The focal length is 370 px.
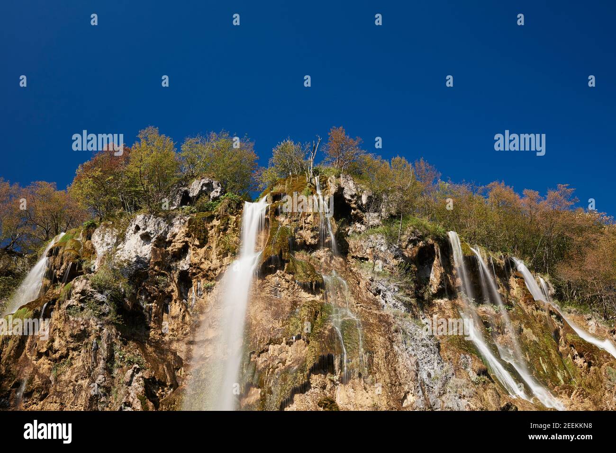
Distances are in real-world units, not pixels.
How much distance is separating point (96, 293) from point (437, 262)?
21749 mm

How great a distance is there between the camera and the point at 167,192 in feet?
88.9

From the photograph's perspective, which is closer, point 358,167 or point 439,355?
point 439,355

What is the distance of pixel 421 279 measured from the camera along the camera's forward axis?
86.0 feet

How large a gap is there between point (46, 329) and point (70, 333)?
140cm

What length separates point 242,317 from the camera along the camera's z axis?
62.7 feet

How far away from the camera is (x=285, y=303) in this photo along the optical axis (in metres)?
19.2

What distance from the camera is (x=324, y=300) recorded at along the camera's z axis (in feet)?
65.4

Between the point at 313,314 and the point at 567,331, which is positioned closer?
the point at 313,314

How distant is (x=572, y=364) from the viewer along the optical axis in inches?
928

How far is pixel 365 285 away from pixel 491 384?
27.1ft

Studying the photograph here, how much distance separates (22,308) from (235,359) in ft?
36.8

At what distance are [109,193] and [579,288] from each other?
3883 centimetres

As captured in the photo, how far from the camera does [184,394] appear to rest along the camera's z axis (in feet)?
57.5

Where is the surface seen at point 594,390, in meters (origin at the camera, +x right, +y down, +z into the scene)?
(16.87, 9.67, 21.73)

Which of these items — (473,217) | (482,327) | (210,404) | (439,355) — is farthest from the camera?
(473,217)

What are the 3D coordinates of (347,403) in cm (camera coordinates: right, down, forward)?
(165, 746, 1560)

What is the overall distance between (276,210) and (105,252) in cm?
1086

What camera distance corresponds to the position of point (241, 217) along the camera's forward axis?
24016 millimetres

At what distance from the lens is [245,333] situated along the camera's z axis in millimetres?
18516

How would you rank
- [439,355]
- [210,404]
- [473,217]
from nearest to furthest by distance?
[210,404] < [439,355] < [473,217]

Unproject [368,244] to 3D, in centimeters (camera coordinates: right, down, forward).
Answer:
(417, 123, 2531)

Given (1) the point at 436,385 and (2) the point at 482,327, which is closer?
(1) the point at 436,385
